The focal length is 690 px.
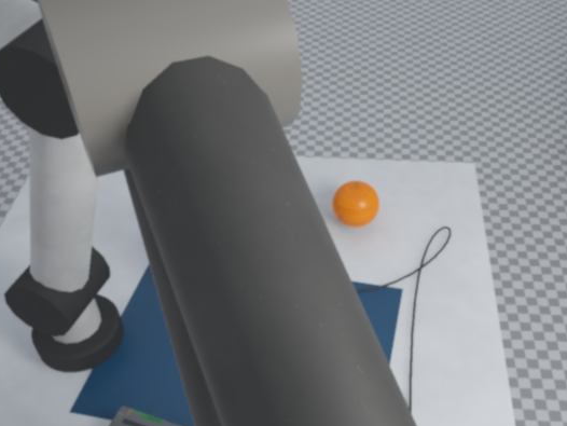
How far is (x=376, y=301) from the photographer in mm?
949

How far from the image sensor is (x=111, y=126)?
1.030 ft

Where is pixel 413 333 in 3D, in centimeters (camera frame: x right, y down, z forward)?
(17.4, 16.1, 90.0)

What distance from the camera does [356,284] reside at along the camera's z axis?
38.37 inches

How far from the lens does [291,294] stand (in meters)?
0.27

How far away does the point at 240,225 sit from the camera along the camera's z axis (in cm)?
27.9

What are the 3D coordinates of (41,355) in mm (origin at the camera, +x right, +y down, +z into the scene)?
(-303, 179, 877)

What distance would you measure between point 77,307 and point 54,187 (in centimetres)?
20.3

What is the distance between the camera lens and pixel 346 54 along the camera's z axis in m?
2.90

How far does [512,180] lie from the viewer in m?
2.26

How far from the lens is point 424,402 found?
82.5cm

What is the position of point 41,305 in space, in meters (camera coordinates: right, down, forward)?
(-0.277, 0.107, 0.805)

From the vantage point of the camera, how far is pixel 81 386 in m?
0.87
